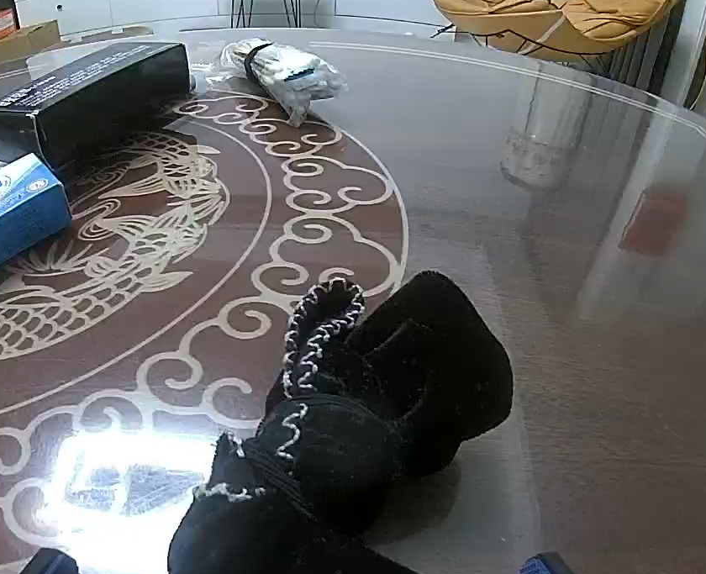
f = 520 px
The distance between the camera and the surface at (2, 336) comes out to 13 centimeters.
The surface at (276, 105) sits 27 centimeters from the camera.
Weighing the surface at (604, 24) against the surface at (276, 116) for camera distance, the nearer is the surface at (276, 116).
